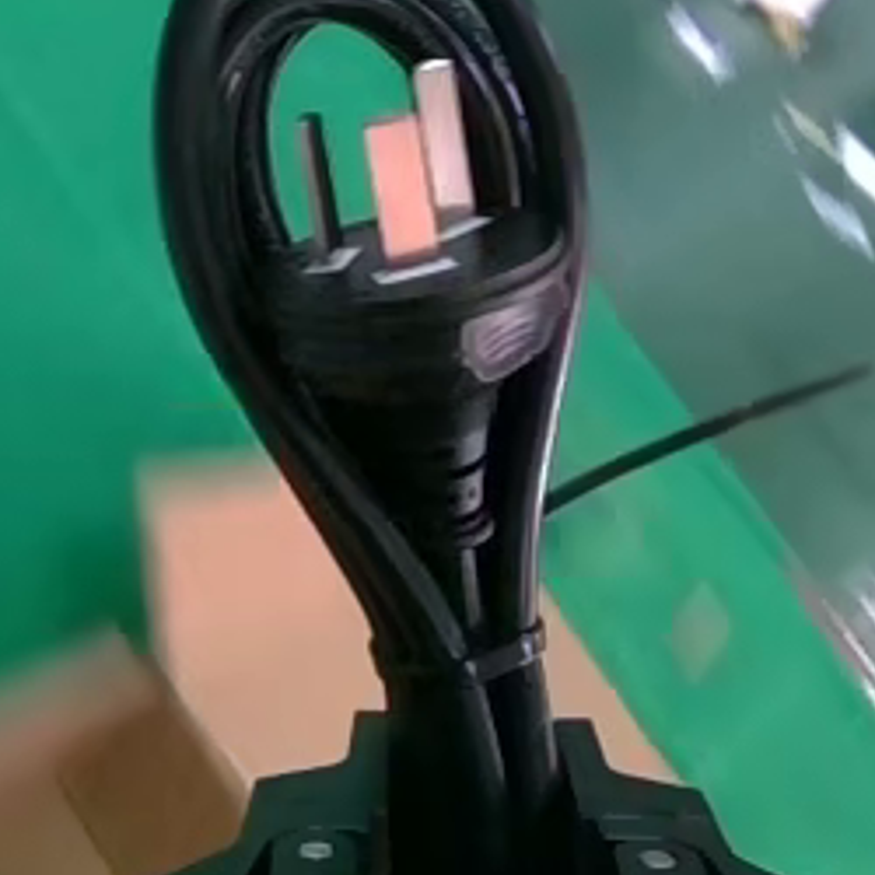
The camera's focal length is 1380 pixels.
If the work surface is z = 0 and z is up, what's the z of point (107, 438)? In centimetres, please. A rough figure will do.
It's 0 centimetres up.
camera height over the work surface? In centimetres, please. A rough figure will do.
It's 33 centimetres up.
